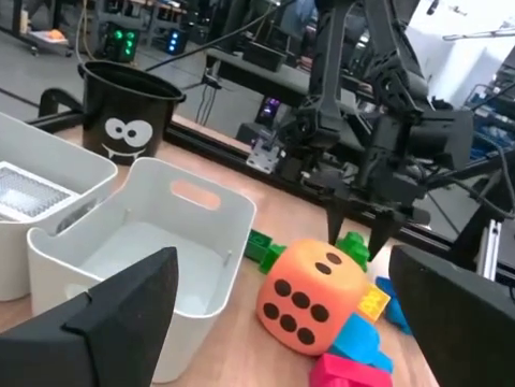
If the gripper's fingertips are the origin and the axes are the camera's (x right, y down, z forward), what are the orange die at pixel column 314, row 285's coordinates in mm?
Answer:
[46, 57, 189]
